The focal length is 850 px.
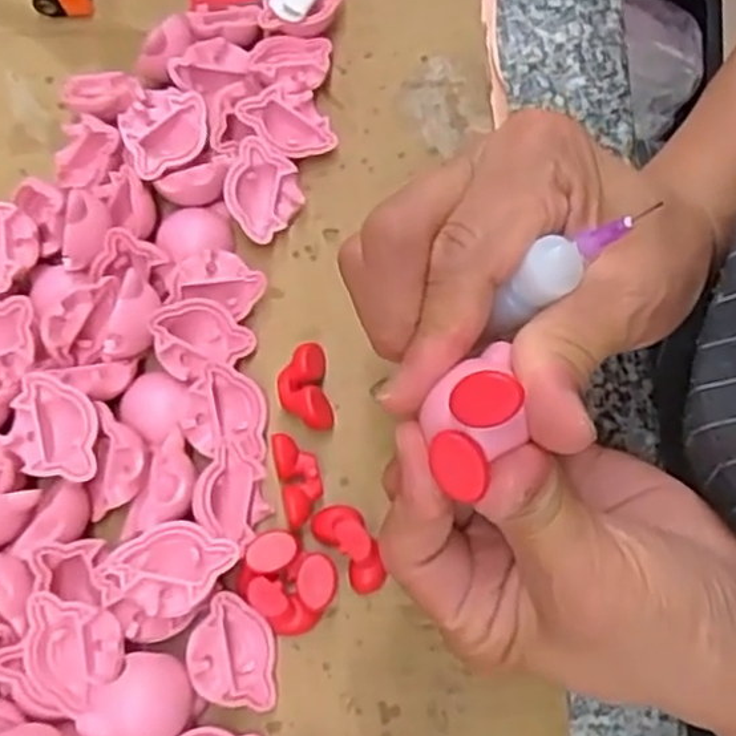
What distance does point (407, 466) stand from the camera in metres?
0.213

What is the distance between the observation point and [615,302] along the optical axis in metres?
0.212

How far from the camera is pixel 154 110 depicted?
13.07 inches

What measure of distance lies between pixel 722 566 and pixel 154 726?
0.566 ft

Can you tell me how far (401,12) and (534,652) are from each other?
0.883 ft

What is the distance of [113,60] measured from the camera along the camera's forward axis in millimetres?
369

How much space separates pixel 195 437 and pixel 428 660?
10.8cm

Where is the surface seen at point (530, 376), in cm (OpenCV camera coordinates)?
(4.0, 0.2, 20.5)

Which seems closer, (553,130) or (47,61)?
(553,130)

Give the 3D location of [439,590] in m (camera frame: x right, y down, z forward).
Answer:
(0.020, 0.060, 0.232)

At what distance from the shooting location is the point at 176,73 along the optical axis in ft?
1.103

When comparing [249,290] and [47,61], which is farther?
[47,61]

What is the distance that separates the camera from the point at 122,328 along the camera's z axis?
29.8 cm

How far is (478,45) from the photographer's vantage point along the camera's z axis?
0.354 meters

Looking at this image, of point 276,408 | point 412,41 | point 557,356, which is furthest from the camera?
point 412,41

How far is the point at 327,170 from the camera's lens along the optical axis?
34.0cm

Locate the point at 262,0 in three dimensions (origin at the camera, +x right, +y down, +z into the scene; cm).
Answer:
(-4.4, -15.6, 35.8)

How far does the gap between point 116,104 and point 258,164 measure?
60 millimetres

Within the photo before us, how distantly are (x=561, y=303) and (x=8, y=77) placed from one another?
0.268 metres

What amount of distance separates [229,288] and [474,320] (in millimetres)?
134

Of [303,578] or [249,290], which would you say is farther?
[249,290]

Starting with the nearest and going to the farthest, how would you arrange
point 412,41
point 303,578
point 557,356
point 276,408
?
point 557,356 < point 303,578 < point 276,408 < point 412,41

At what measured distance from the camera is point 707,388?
0.784 ft
